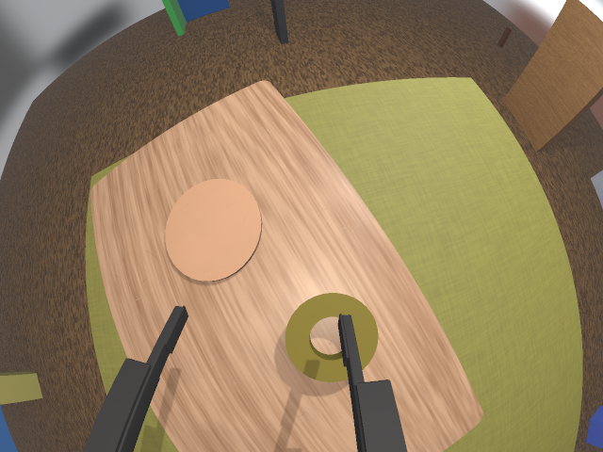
Input: Where's the coaster at (213, 230) relative to the claw, left or right?
Output: Looks like left.
Input: Where's the roll of tape at (329, 363) relative to the claw, left or right?
Output: Looks like right.
Input: Where's the surface at (452, 126) relative to the claw, left or right?
Output: Looks like right.
Input: Where's the surface at (439, 259) relative to the claw, left or right?
Output: Looks like right.
Input: Where's the surface at (365, 190) relative to the claw, left or right?
Output: Looks like right.
Input: wrist cam: the coaster at (213, 230) above or below the jaws' center line, how far
(Unit: meters)
Output: Estimate: 0.012 m up.
Input: Along the line the hand is pointing, how far ahead of the fingertips does the coaster at (213, 230) lie in meters?
Output: Looks like 0.086 m.
